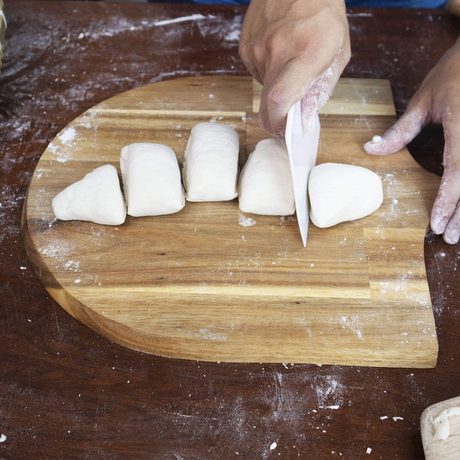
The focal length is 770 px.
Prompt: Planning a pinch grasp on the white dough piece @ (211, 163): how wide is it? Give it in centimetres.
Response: Approximately 4.3 centimetres.

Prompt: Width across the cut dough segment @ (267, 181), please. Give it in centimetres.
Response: Approximately 4.2 centimetres.

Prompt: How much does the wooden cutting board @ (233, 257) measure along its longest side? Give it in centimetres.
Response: Approximately 31.5 centimetres.

